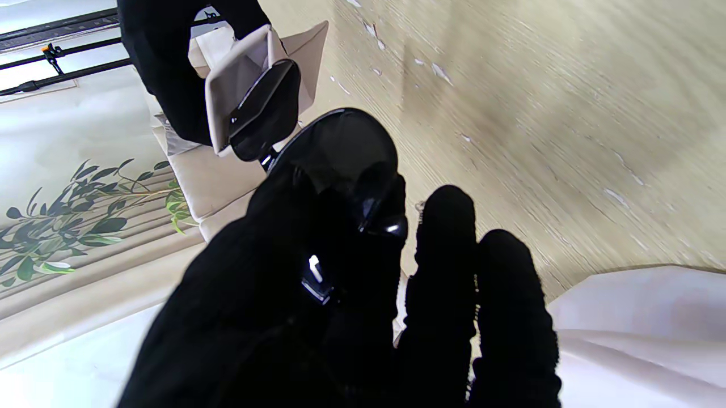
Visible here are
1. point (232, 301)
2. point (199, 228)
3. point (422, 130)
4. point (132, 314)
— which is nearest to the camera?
point (232, 301)

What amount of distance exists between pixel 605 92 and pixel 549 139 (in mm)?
51

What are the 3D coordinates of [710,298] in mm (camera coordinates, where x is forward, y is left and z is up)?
(159, -190, -47)

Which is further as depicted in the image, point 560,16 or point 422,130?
point 422,130

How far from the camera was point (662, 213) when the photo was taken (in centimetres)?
19.1

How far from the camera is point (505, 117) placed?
0.267 metres

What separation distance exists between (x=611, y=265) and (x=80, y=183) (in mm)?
826

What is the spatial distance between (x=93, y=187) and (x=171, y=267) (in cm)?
25.3

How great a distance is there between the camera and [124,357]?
45.0 cm

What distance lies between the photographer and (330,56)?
1.709ft

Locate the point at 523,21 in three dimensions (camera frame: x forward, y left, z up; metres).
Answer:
(0.220, -0.123, 0.135)

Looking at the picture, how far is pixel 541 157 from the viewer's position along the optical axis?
0.253 m

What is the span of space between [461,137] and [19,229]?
29.01 inches

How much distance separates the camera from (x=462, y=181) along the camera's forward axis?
35.6 centimetres

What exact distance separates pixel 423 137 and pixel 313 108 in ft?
1.259

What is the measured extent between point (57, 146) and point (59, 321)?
0.413 metres

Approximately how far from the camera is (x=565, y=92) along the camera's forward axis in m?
0.214

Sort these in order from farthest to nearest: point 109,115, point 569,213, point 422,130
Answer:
point 109,115, point 422,130, point 569,213

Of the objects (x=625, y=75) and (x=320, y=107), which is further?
(x=320, y=107)

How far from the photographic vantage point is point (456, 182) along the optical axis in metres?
0.368

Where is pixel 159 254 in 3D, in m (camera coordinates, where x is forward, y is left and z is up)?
(0.544, 0.339, -0.078)

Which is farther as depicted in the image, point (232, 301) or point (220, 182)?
point (220, 182)

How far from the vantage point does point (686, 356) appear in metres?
0.137
